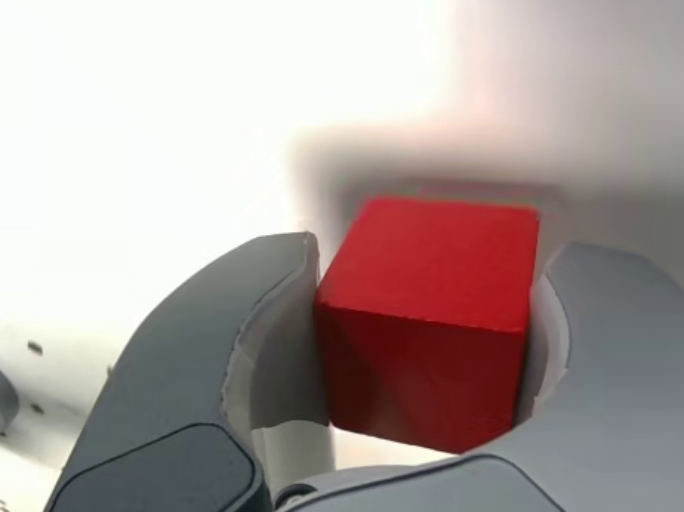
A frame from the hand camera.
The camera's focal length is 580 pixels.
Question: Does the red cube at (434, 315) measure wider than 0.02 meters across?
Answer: Yes

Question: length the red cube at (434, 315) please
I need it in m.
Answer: I'd say 0.053 meters.

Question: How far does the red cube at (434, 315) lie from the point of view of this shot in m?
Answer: Around 0.100 meters.

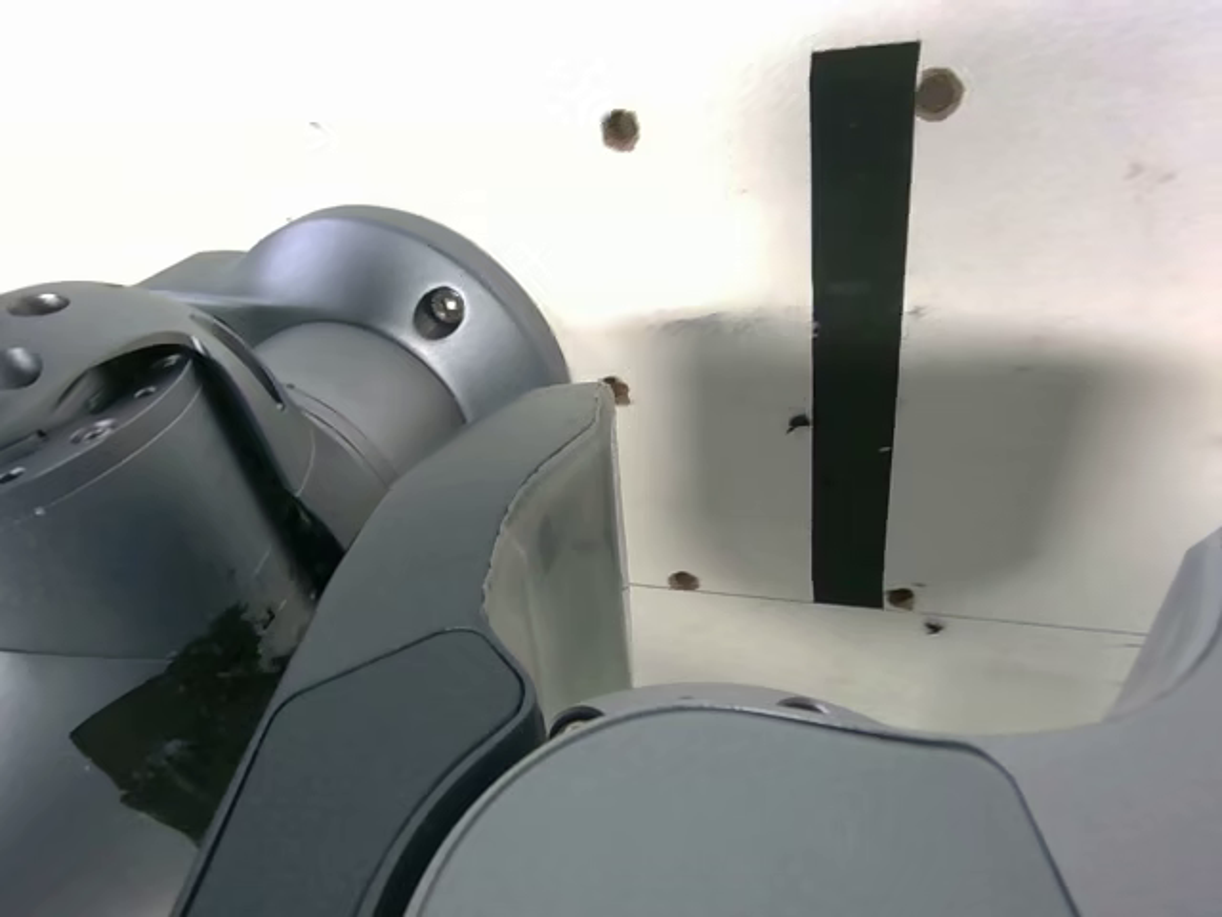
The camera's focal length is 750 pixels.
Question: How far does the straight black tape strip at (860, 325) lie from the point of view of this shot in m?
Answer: Around 0.174 meters.

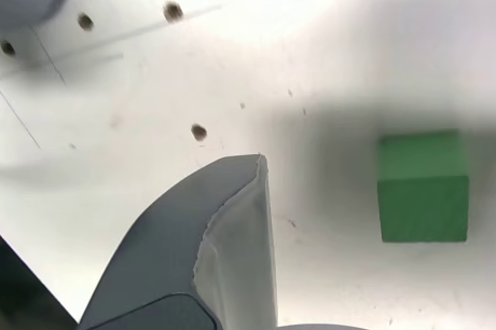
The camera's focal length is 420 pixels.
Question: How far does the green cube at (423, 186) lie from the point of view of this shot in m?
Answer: Around 0.180 meters.

